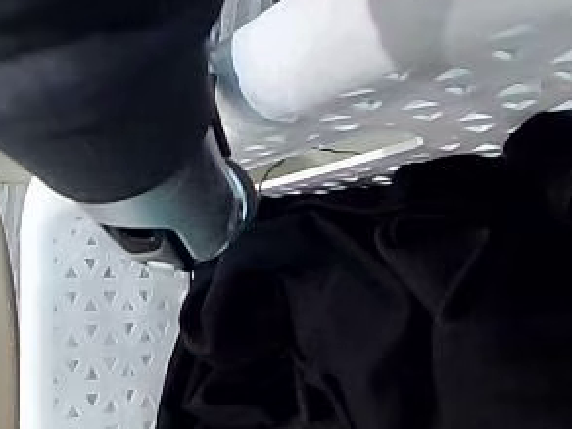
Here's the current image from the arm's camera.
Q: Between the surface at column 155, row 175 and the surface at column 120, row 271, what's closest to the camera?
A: The surface at column 155, row 175, it seems.
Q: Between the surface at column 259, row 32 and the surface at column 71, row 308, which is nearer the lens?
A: The surface at column 259, row 32 is closer to the camera.
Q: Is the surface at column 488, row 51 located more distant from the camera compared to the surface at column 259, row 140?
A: No.
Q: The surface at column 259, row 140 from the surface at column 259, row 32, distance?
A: Straight line: 1.1 inches.
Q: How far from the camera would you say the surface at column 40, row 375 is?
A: Roughly 7.8 inches from the viewpoint.
